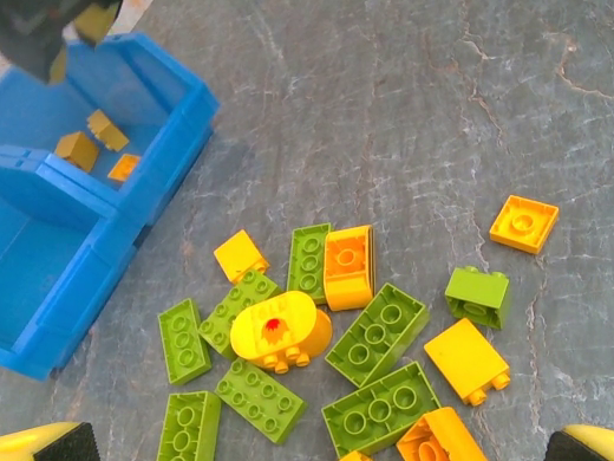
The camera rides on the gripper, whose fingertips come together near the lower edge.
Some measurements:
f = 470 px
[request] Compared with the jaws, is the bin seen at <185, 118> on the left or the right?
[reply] left
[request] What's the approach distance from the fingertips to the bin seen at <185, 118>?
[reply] Roughly 39.1 cm ahead of the tips.
